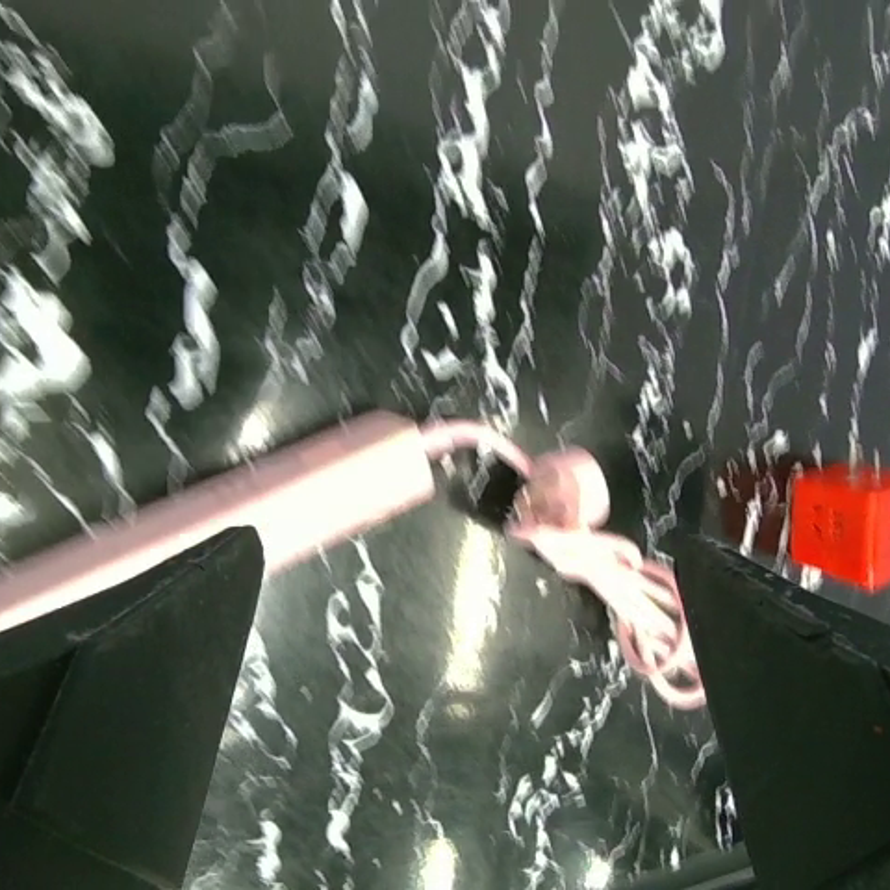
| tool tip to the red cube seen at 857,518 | 36.7 cm. |
